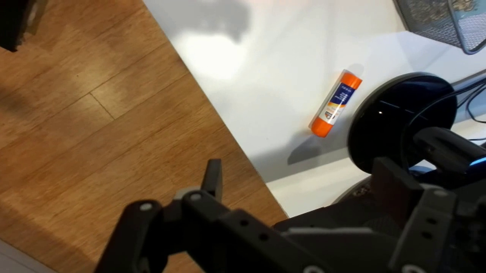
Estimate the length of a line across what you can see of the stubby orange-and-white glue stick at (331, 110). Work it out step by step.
True size ≈ 10.4 cm
Edge pixels: (316, 134), (354, 75)
Size in the image = √((354 - 316)² + (134 - 75)²) = 70 px
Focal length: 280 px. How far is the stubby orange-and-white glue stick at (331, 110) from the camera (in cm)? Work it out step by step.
Depth = focal length × true size / size in the image = 280 × 10.4 / 70 = 41.6 cm
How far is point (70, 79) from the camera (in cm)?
104.7
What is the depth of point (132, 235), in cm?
9.2
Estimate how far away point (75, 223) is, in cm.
135.1
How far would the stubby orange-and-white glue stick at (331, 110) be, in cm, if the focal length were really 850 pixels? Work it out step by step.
Depth = focal length × true size / size in the image = 850 × 10.4 / 70 = 126.3 cm
